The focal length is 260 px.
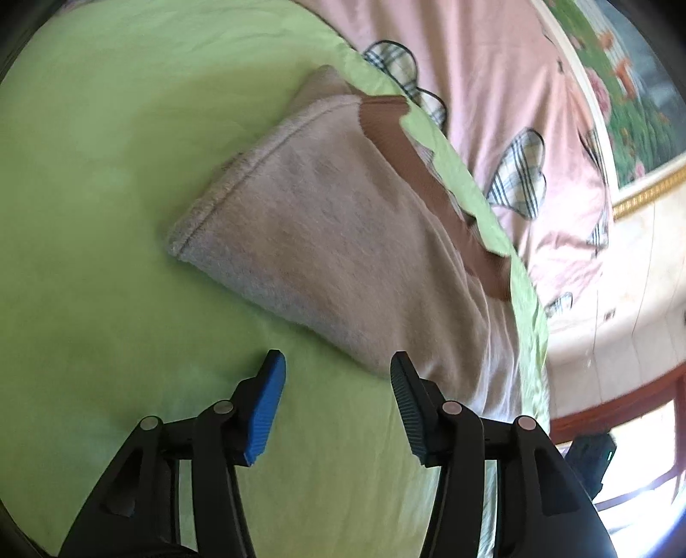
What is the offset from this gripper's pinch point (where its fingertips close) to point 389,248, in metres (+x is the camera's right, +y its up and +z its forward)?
(0.035, 0.061, 0.043)

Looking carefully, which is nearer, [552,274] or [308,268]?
[308,268]

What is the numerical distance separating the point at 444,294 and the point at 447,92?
1.212 ft

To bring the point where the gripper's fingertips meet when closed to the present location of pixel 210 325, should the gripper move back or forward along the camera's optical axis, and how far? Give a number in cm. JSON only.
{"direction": "back", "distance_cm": 2.7}

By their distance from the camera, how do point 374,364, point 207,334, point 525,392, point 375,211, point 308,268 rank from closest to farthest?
point 207,334
point 308,268
point 374,364
point 375,211
point 525,392

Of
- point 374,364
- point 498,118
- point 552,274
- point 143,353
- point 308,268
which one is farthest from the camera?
point 552,274

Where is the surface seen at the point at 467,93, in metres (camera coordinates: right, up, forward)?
(0.223, 0.333, 0.320)

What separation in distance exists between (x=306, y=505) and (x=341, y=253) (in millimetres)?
133

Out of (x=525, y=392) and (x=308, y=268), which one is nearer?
(x=308, y=268)

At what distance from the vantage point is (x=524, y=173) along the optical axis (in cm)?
41.0

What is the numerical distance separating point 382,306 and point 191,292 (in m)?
0.105

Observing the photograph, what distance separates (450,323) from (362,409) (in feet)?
0.341

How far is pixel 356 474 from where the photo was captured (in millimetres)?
118

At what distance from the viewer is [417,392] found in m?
0.085

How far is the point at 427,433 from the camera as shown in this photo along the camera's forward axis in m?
0.069

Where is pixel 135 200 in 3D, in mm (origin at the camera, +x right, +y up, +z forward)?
(-92, 40, 90)

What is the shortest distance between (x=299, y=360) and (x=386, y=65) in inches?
18.08

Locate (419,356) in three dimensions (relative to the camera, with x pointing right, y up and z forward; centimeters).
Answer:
(5.6, -4.6, 17.0)

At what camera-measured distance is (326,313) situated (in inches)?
5.08

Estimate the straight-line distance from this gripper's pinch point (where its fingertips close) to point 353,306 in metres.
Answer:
0.028

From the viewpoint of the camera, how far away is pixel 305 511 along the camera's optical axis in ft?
0.299

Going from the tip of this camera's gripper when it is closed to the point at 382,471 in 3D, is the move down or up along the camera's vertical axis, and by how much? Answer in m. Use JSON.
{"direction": "down", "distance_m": 0.076}

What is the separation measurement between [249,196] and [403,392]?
10.7cm

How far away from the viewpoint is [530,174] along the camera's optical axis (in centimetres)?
39.6

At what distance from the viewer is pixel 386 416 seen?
0.150 metres

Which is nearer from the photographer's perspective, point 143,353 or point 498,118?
point 143,353

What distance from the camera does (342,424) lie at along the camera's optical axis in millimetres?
126
